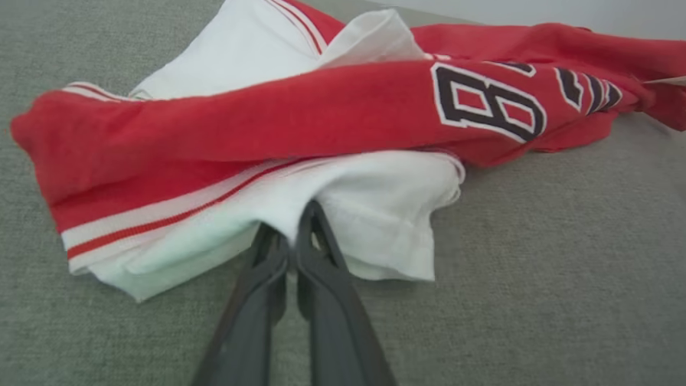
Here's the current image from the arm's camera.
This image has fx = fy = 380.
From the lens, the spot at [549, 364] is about 152 millimetres away.
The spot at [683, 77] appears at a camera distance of 277 millimetres.
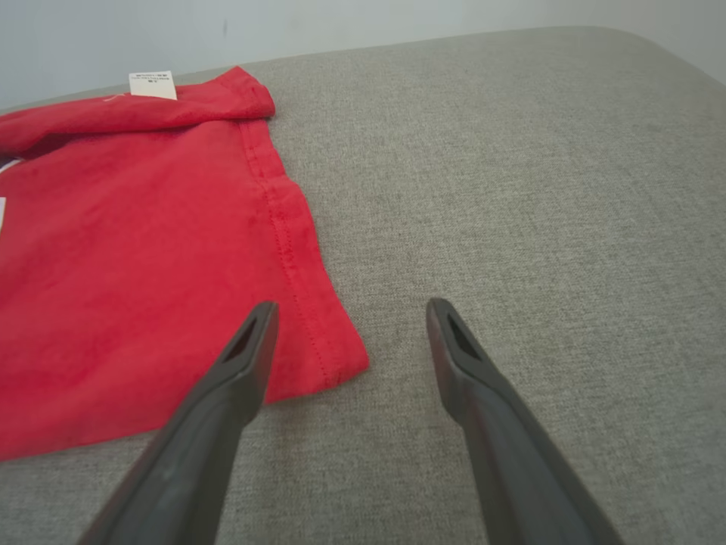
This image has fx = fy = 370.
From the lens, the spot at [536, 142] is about 204 millimetres away.
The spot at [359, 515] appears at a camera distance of 102 millimetres.
